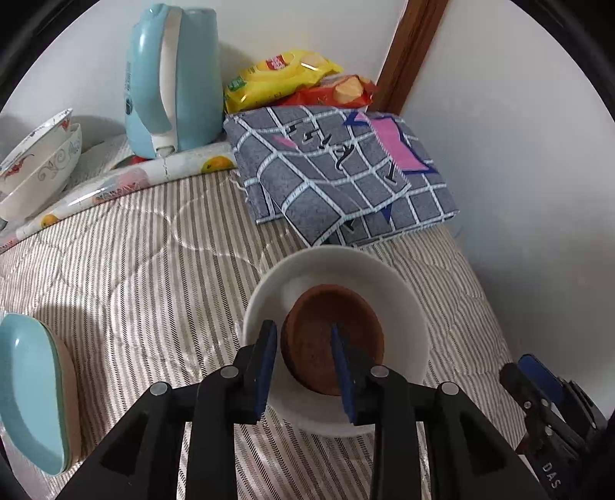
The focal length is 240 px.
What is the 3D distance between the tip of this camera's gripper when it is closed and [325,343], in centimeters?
2.3

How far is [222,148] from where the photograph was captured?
0.781 ft

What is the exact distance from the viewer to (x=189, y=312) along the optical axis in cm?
17.4

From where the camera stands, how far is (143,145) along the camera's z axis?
0.711 feet

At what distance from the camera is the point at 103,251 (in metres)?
0.179

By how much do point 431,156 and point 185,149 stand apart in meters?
0.451

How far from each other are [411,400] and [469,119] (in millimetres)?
466

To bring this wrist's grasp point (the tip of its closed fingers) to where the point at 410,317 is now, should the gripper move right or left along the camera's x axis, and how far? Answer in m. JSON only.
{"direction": "right", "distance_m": 0.077}

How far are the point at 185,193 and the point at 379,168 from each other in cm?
22.8

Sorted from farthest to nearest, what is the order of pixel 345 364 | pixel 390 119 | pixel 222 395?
pixel 390 119
pixel 345 364
pixel 222 395

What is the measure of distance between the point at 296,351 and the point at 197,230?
155 mm

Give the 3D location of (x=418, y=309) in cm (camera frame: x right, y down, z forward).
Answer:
(8.1, 3.0, 15.2)

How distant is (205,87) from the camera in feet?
0.671

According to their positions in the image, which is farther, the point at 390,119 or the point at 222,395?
the point at 390,119

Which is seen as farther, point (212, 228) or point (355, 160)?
point (355, 160)

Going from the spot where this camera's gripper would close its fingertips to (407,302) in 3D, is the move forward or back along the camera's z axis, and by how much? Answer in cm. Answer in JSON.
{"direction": "forward", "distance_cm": 2.7}

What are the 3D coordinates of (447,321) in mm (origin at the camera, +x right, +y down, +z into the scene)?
(158, 60, 221)

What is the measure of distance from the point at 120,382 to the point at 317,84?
417mm

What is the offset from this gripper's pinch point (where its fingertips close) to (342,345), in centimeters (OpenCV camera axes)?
(1.7, -0.2, -3.5)

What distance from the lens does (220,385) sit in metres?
0.068

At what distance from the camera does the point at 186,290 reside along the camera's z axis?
7.21 inches

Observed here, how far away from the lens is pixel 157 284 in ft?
0.588

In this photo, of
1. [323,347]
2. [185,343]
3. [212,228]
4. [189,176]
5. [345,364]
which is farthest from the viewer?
[189,176]

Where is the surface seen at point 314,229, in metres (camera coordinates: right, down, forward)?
(0.009, -0.029, 0.180)

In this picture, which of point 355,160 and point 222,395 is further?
point 355,160

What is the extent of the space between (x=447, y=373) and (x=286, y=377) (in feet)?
0.566

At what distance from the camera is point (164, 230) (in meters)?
0.206
